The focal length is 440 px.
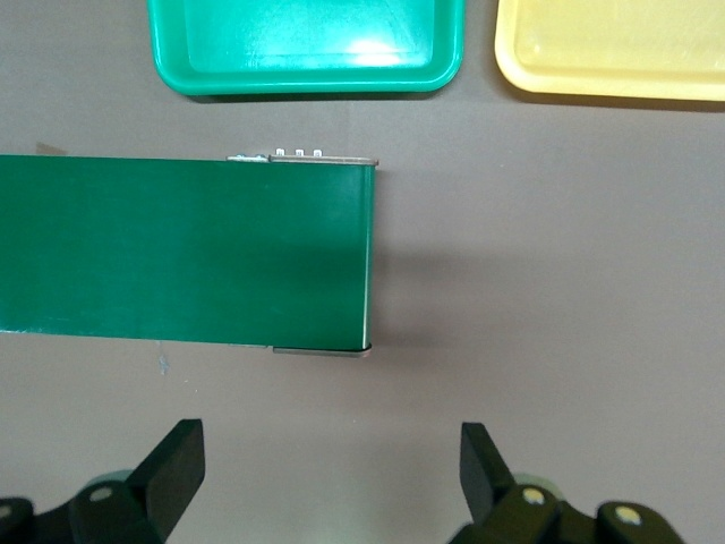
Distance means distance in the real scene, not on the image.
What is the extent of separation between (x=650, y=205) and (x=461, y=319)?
0.20 m

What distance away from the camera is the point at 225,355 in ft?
1.47

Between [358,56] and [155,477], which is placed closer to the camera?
[155,477]

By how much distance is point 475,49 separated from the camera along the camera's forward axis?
0.37 m

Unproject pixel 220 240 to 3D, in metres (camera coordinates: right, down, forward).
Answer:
(-0.114, -0.026, 0.345)

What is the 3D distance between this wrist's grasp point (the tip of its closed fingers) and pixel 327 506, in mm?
383

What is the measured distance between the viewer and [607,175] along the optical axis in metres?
0.39

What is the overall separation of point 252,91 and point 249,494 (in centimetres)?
42.2

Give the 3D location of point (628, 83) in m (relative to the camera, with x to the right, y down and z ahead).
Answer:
(0.209, -0.151, 0.345)

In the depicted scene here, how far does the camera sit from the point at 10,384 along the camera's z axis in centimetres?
46.9

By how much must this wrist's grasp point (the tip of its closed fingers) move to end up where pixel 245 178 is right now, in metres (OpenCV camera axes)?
(-0.081, -0.132, 0.170)

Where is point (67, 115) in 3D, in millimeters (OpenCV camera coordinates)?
(-273, -145, 397)

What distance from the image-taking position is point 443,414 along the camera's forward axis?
452 millimetres

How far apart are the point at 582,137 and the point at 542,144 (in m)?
0.04

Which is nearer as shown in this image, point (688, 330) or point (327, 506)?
point (688, 330)

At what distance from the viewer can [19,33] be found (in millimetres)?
382

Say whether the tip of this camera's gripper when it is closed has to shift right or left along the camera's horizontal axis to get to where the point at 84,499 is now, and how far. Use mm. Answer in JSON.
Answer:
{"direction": "left", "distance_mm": 55}

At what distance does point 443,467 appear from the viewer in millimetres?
468

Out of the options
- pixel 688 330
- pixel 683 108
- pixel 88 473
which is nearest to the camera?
pixel 683 108

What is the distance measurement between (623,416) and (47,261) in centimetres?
55.3

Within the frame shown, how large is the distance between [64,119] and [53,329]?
192 mm

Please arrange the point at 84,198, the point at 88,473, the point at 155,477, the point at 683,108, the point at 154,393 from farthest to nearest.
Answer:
the point at 88,473 > the point at 154,393 > the point at 683,108 > the point at 84,198 > the point at 155,477

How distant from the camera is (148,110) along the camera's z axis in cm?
39.3

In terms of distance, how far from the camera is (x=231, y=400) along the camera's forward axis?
46.1 cm

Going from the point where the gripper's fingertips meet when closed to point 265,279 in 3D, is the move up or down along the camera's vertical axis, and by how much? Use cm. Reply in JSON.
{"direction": "up", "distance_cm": 5.5}

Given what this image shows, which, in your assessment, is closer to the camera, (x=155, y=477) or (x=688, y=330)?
(x=155, y=477)

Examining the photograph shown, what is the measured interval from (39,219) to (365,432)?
0.35m
